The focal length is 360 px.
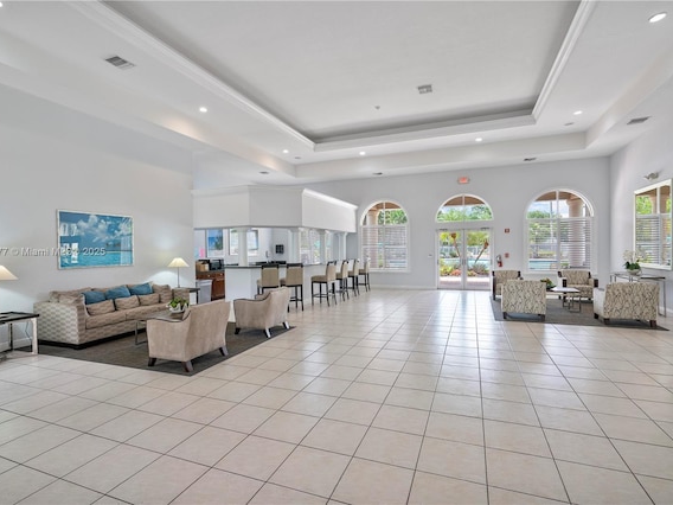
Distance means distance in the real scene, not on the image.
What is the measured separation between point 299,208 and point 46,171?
17.0 ft

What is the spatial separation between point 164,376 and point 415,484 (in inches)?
122

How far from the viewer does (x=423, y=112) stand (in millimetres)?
8005

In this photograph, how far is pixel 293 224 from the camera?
371 inches

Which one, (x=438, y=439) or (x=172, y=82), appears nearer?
(x=438, y=439)

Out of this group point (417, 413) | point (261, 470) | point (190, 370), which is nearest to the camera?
point (261, 470)

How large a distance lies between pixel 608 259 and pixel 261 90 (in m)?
10.1

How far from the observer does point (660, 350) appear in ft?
15.8

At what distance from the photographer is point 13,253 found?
5.26m

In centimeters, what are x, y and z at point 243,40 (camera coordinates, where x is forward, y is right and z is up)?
(504, -130, 294)

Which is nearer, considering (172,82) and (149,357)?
(149,357)

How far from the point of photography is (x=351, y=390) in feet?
11.8

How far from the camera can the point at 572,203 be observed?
34.8 feet

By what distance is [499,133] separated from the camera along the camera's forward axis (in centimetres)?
868

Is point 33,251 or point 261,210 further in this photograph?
point 261,210

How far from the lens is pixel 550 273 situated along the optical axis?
10.7m

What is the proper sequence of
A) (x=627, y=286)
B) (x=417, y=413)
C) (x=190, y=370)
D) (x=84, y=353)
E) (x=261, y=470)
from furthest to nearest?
1. (x=627, y=286)
2. (x=84, y=353)
3. (x=190, y=370)
4. (x=417, y=413)
5. (x=261, y=470)

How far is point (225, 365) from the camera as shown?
174 inches

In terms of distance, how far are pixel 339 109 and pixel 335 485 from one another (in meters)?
7.14

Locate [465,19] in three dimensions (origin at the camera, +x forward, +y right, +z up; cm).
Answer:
(465, 164, 297)

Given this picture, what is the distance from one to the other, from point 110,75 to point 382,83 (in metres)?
4.35

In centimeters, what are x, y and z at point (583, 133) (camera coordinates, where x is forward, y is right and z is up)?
(901, 607, 293)

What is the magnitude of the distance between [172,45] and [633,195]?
9.85m
